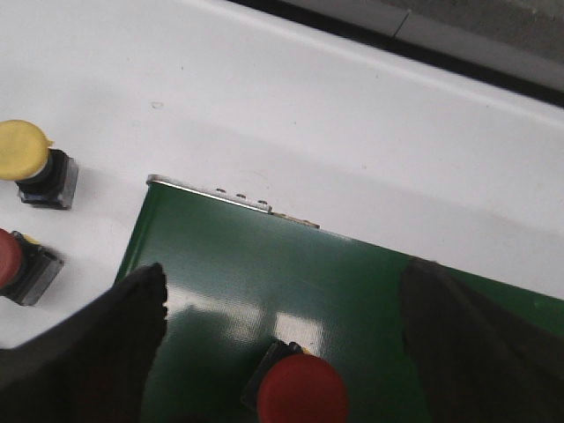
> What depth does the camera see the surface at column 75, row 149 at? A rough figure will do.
I'd say 13 in.
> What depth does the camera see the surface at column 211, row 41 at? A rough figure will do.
I'd say 15 in.
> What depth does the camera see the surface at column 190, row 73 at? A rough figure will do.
I'd say 14 in.
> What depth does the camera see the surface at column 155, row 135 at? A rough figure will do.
I'd say 14 in.
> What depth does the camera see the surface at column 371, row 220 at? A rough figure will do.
I'd say 14 in.
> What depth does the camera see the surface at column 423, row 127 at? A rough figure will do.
I'd say 15 in.
